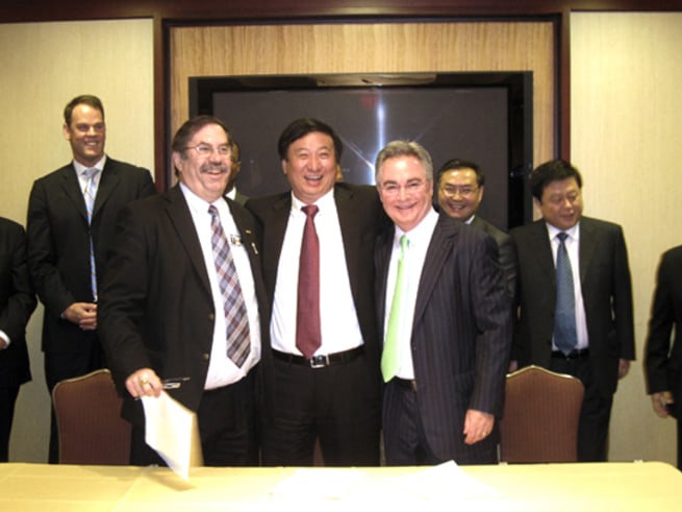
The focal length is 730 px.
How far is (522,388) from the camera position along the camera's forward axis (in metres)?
2.62

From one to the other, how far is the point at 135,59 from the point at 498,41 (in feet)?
6.67

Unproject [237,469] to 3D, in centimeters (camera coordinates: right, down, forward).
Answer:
(-27, 56, 189)

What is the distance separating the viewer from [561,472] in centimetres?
186

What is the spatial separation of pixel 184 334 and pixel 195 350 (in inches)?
2.6

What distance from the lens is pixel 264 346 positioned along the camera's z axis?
255 centimetres

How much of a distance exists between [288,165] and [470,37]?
180 centimetres

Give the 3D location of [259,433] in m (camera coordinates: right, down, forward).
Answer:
(-0.30, 0.65, 2.65)

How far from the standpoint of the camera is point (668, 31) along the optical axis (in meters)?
4.12

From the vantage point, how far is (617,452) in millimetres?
4198

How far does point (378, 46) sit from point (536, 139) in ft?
3.37

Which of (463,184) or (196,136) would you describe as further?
(463,184)

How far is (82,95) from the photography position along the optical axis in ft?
12.5

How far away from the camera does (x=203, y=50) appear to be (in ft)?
13.4

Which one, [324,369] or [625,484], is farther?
[324,369]

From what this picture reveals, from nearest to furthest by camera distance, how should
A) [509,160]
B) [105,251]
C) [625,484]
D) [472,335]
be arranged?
[625,484] < [472,335] < [105,251] < [509,160]

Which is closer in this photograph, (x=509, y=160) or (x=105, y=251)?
(x=105, y=251)

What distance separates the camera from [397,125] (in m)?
4.10

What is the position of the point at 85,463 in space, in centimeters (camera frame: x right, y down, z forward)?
(-88, 71, 247)

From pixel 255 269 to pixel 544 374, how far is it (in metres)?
1.09

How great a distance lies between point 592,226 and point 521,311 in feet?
1.68

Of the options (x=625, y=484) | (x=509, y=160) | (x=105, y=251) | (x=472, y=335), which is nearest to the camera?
(x=625, y=484)

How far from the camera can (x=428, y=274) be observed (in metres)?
2.37
